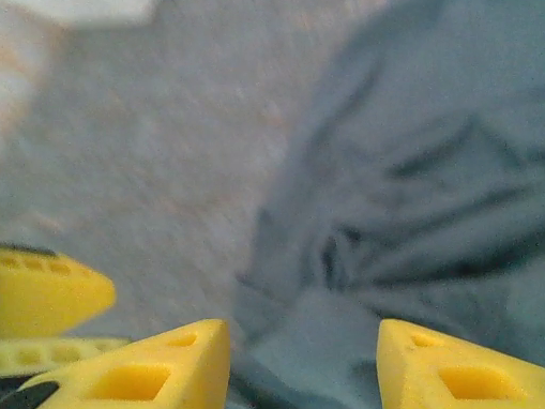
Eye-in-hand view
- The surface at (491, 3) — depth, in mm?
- ~285 mm
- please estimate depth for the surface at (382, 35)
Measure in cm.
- ~32 cm
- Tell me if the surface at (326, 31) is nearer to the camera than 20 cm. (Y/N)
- N
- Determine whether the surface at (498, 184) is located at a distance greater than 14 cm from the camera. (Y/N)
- Y
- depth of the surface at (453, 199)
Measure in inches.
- ~9 in
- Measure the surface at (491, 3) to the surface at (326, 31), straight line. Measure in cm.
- ~13 cm
